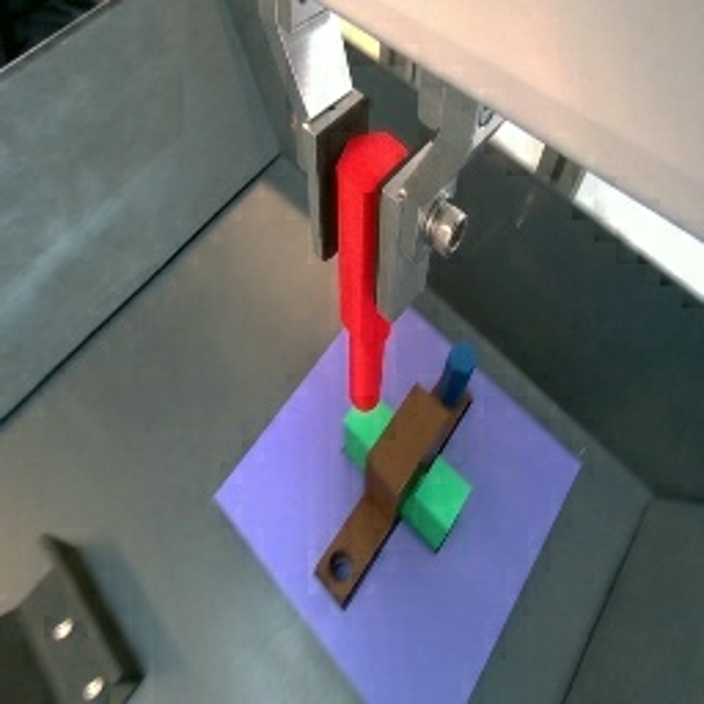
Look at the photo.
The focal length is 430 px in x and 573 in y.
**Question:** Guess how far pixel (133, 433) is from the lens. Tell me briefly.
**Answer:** It's 45.4 cm away.

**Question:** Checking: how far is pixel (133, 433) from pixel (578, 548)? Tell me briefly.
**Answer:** My estimate is 45.5 cm.

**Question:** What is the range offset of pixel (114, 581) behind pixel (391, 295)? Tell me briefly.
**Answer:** Around 26.5 cm, I think.

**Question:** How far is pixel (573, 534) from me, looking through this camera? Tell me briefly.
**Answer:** I'd say 40.7 cm.

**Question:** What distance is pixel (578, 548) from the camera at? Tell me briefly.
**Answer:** About 40.2 cm.

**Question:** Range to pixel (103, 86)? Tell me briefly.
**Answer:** Somewhere near 48.7 cm.

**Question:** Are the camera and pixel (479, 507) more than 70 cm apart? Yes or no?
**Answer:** No.

